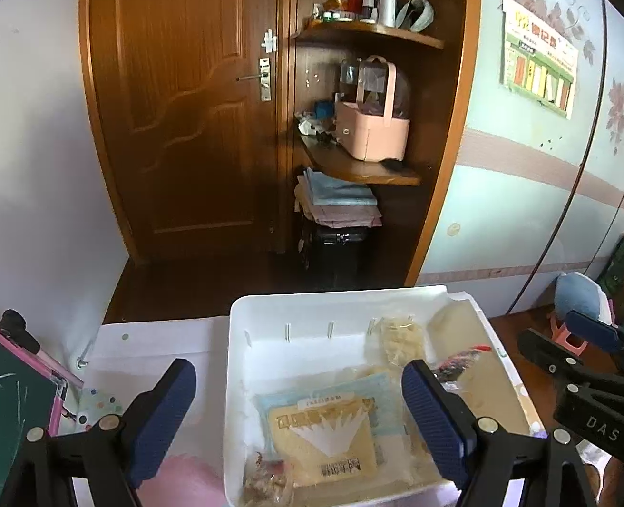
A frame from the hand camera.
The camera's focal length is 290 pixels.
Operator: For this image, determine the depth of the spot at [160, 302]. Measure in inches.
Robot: It's 50.0 in away.
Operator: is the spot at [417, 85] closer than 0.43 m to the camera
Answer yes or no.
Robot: no
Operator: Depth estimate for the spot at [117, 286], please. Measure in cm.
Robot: Around 123.3 cm.
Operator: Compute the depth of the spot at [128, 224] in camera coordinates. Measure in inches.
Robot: Close to 51.7 in.
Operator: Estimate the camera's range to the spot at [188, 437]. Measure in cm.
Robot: 26.9 cm, roughly.
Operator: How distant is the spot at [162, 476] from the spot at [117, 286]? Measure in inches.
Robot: ~51.2 in
